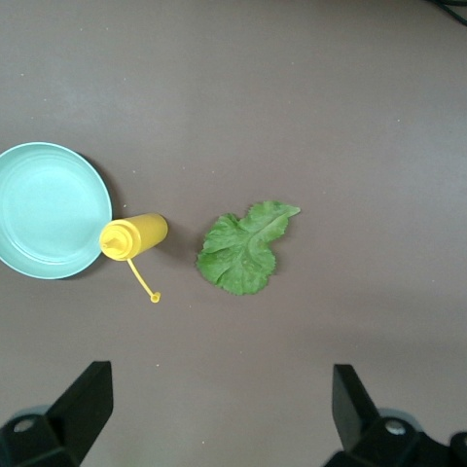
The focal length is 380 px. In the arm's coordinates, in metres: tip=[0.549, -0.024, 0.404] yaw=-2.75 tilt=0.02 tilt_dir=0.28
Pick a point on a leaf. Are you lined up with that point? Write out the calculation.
Leaf: pixel (235, 260)
Going straight down, the gripper lands at: (247, 245)
Error right in the picture: about -0.017 m
Error up in the picture: about -0.022 m
Picture right, in the arm's axes = (cos(yaw), sin(yaw)) = (cos(-2.75), sin(-2.75)) = (-0.924, -0.382)
Picture up, in the arm's axes = (-sin(yaw), cos(yaw)) = (0.382, -0.924)
Move = error right * picture right + error up * picture up = -0.017 * (-0.924, -0.382) + (-0.022) * (0.382, -0.924) = (0.007, 0.027) m
New position = tip + move = (0.549, -0.024) + (0.007, 0.027) = (0.556, 0.003) m
Length of the move = sqrt(0.007^2 + 0.027^2) = 0.028 m
Lined up (within 0.02 m)? 0.028 >= 0.02, so no
